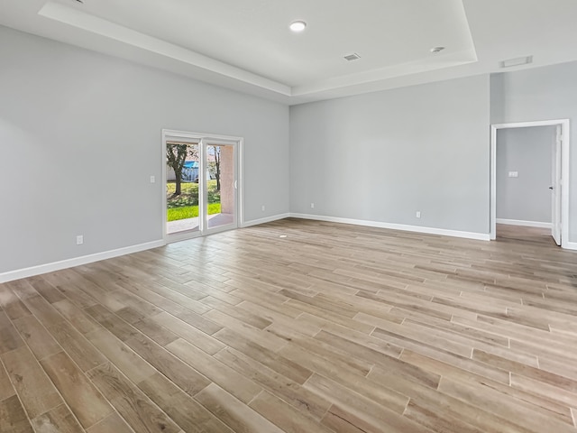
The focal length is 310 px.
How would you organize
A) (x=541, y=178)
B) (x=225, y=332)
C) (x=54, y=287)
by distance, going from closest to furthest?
(x=225, y=332) → (x=54, y=287) → (x=541, y=178)

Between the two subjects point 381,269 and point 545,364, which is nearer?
point 545,364

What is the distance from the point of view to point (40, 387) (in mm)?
1974

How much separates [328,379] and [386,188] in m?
5.63

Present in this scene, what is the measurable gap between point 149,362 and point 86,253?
3091mm

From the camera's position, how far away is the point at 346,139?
7496 millimetres

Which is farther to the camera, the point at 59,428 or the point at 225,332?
the point at 225,332

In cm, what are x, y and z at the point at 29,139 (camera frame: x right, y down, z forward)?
(-330, -98, 393)

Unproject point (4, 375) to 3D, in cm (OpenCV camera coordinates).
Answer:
(-192, 108, 209)

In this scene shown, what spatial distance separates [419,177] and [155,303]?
564 centimetres

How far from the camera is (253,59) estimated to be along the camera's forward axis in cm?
535

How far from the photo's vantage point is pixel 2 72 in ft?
12.1

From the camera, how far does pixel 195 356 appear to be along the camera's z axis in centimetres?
228

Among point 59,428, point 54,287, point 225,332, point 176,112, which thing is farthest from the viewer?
point 176,112

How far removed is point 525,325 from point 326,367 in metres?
1.89

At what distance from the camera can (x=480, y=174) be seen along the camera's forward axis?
5844 millimetres

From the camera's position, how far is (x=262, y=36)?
442cm

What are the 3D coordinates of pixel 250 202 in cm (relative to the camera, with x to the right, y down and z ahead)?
(-92, -34, 743)

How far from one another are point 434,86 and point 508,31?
240 centimetres

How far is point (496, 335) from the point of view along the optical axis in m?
2.55

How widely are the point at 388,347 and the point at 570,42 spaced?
4.98m

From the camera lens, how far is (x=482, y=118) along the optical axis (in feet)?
18.8

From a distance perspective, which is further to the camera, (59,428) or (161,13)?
(161,13)
